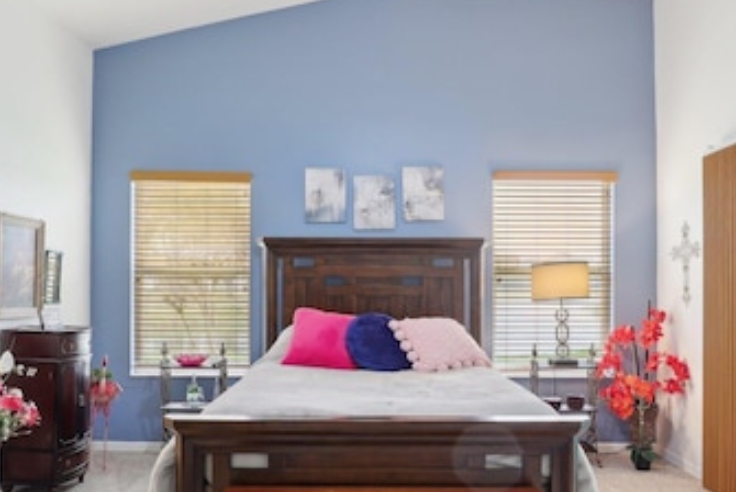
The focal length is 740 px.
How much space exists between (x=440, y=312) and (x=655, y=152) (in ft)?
6.75

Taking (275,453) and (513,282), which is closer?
(275,453)

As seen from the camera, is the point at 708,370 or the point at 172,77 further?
the point at 172,77

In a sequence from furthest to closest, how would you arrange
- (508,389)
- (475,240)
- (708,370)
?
(475,240)
(708,370)
(508,389)

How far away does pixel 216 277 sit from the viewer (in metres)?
5.61

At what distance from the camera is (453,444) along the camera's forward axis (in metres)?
2.93

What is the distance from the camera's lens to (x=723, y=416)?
4.22 metres

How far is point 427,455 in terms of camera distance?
2.95 metres

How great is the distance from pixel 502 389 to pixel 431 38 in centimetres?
309

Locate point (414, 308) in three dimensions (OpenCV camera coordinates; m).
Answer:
(0.33, 0.45, 5.24)

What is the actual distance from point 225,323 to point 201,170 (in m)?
1.17

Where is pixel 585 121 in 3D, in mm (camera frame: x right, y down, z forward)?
(1634, -922, 5630)

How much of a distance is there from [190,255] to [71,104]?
4.38 feet

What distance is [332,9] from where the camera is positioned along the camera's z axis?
568 centimetres

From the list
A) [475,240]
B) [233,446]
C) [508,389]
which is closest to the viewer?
[233,446]

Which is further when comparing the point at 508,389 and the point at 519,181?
the point at 519,181

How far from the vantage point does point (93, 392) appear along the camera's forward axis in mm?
5014

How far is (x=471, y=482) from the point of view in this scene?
2.95 metres

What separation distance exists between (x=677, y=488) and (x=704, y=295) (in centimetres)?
121

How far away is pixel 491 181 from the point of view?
18.4ft

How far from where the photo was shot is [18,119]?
4574mm

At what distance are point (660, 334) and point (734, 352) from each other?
3.25 ft

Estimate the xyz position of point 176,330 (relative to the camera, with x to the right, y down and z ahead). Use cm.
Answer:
(-145, 65, 560)
